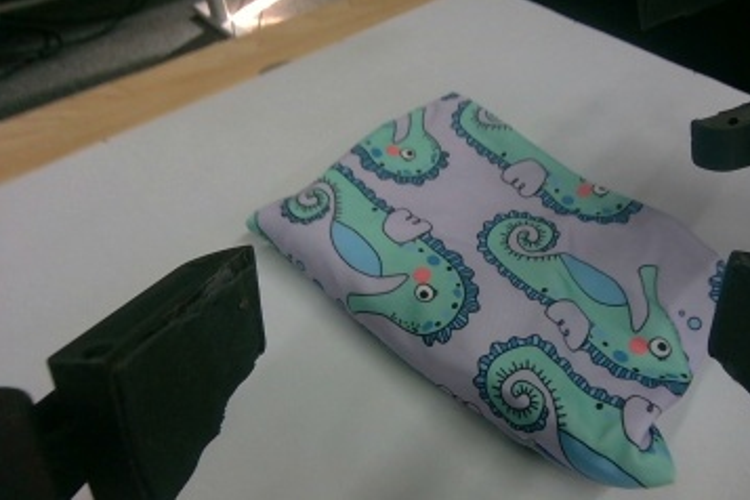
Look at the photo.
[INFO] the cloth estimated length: 0.201 meters
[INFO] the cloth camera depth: 0.213 meters
